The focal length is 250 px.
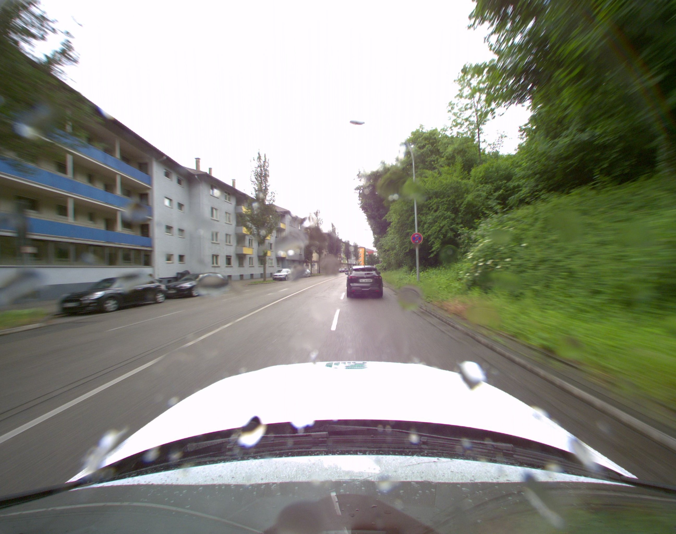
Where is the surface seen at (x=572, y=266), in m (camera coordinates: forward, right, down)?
(5.49, 4.99, 0.01)

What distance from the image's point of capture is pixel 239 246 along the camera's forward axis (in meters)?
35.9

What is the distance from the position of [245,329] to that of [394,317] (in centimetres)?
424

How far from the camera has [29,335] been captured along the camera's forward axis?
6647 millimetres

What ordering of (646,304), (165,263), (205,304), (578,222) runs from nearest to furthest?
(646,304), (578,222), (205,304), (165,263)

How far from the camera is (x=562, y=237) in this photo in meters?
7.34

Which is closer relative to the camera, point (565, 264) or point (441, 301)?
point (565, 264)

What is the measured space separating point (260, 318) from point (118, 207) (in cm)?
1829

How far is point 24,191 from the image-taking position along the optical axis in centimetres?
1357

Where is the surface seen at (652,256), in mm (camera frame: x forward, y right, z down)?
(3598, 4411, -129)

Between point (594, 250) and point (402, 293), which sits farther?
point (402, 293)

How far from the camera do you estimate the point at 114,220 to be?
767 inches

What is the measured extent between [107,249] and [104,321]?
14636 millimetres

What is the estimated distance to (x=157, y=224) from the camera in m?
22.4

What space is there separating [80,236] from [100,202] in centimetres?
430

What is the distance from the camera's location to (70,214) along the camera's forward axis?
54.1 feet

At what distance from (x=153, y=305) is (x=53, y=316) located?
122 inches

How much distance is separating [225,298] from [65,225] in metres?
10.3

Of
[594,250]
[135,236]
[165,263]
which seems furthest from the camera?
[165,263]

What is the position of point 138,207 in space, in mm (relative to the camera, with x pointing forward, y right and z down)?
(20278, -16359, -4557)

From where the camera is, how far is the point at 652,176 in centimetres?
699

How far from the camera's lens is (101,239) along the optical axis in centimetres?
1689

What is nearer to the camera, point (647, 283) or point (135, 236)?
point (647, 283)
